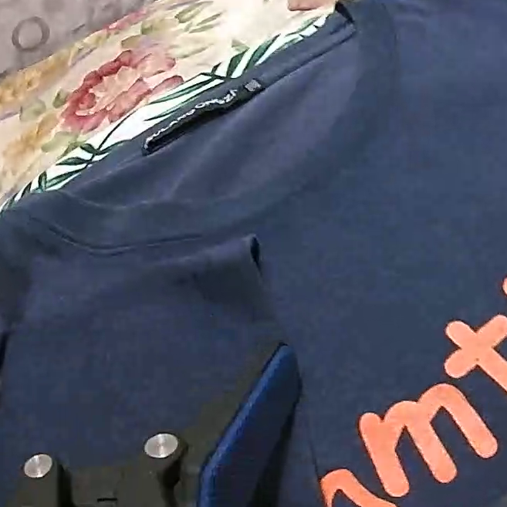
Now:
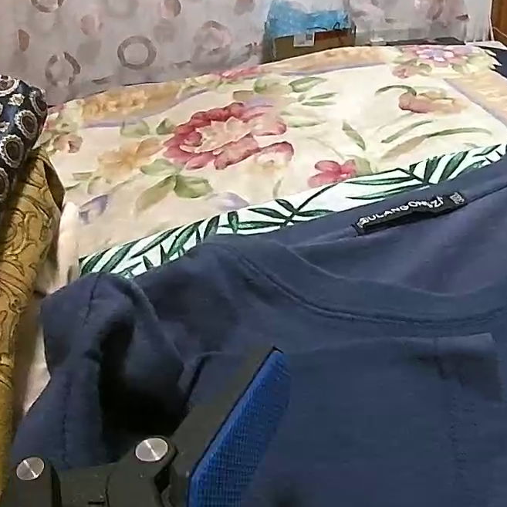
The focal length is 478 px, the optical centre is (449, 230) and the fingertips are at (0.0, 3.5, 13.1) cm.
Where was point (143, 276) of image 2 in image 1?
out of view
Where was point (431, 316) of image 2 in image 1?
[204, 227]
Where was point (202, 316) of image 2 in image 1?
out of view
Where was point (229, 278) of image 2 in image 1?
[19, 242]
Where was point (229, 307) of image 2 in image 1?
[23, 273]
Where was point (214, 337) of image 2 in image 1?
[14, 309]
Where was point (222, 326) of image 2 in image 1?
[18, 294]
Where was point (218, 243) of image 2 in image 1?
[11, 209]
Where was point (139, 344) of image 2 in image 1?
out of view
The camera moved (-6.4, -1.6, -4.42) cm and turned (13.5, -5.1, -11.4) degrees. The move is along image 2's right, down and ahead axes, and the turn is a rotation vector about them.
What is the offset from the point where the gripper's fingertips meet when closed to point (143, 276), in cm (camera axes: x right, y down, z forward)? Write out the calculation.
In image 1: out of view, so can't triangulate
Estimated depth ≈ 16.3 cm
Right of the camera ≈ -12.3 cm
Down from the camera ≈ 1.9 cm
Offset = (right, down, depth) − fingertips = (-12.3, 1.9, 16.3) − (0.0, 3.5, 13.1) = (-12.3, -1.6, 3.2) cm
Between the fingers? no
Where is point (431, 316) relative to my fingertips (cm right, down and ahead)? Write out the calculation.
In image 1: (204, 227)
Lens distortion: too large to triangulate
Estimated depth ≈ 19.8 cm
Right of the camera = (x − centre x) × depth / focal length = (431 − 449) × 19.8 / 478 = -0.7 cm
Down from the camera = (y − centre y) × depth / focal length = (316 − 230) × 19.8 / 478 = 3.6 cm
Offset = (right, down, depth) − fingertips = (-0.7, 3.6, 19.8) − (0.0, 3.5, 13.1) = (-0.7, 0.1, 6.7) cm
Between the fingers? no
